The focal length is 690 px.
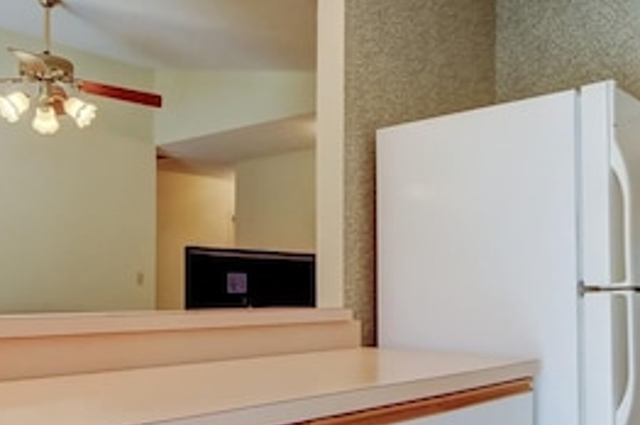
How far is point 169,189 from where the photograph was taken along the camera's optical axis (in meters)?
7.52

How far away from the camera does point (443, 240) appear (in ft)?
6.78

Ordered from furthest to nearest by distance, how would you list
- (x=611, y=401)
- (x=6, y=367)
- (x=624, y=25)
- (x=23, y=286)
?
(x=23, y=286) → (x=624, y=25) → (x=611, y=401) → (x=6, y=367)

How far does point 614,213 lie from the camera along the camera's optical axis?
176cm

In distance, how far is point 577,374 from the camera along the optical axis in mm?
1766

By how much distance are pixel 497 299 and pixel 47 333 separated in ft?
3.88

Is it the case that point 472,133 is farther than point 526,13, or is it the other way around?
point 526,13

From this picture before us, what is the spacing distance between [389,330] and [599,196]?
0.79 meters

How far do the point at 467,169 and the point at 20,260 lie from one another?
3768 millimetres

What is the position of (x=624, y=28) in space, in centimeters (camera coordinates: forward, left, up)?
(262, -112, 67)

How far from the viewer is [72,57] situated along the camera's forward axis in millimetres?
5135

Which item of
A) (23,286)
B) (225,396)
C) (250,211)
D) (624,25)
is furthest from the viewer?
(250,211)

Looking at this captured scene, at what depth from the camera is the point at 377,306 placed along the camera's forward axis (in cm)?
230

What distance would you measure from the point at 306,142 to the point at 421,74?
150 inches

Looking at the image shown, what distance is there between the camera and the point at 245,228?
7001 millimetres

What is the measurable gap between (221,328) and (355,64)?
0.99 m

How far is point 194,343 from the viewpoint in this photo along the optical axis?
6.04ft

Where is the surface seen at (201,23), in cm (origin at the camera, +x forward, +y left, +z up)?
(419, 70, 111)

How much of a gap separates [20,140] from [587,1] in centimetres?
378

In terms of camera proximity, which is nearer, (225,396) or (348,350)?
(225,396)

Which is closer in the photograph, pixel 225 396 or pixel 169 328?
pixel 225 396

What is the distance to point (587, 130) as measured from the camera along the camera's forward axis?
179cm

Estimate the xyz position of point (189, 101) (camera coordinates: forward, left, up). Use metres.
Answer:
(5.86, 1.10, 0.91)
